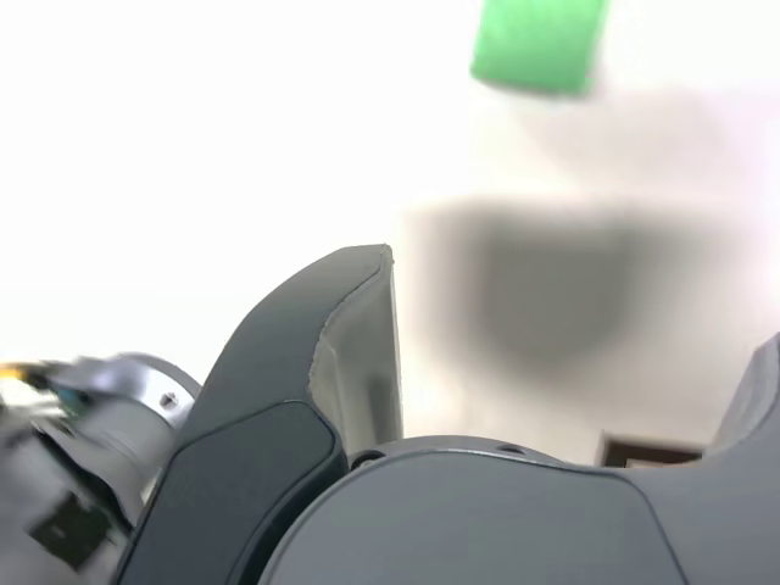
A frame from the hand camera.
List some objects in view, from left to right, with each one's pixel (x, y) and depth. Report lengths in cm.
- green block: [539, 45], 19.2 cm
- dark brown frame: [617, 452], 27.7 cm

